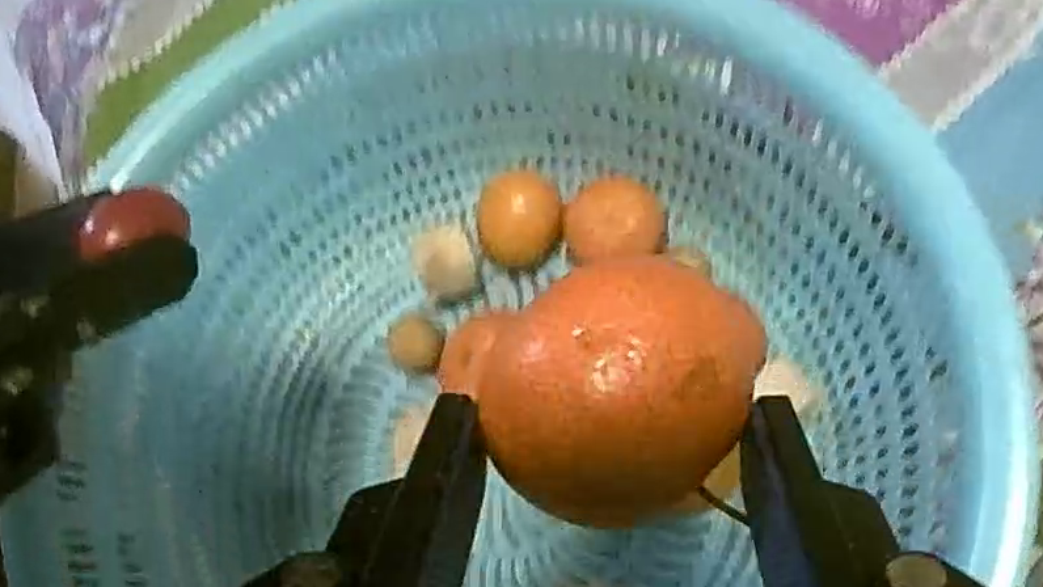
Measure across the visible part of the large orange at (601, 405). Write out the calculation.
True span ≈ 4.4 cm
Opposite edges: (501, 470), (752, 309)
Span in pixels = √((752 − 501)² + (470 − 309)²) = 298 px
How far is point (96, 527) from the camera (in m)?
0.250
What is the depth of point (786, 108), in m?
0.260
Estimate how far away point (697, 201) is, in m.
0.324
